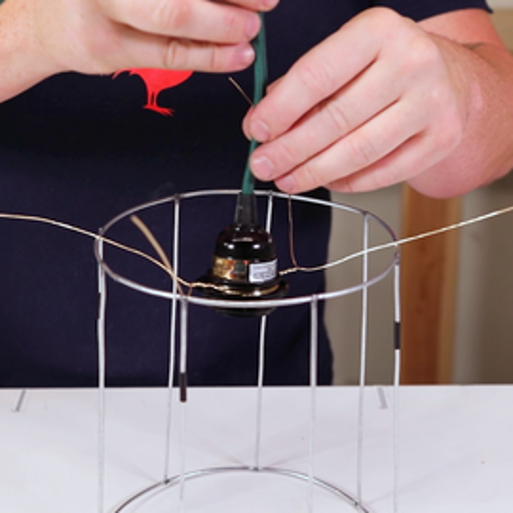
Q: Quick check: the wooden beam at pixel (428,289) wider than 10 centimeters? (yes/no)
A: no
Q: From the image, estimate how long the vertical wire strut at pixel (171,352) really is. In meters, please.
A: 0.202 meters
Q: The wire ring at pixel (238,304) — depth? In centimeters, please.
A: 74.2 centimeters
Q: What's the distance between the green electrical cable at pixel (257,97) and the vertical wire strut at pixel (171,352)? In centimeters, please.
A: 19.3 centimeters
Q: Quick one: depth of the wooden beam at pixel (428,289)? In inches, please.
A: 69.3 inches
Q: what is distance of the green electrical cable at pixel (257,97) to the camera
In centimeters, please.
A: 77.1 centimeters
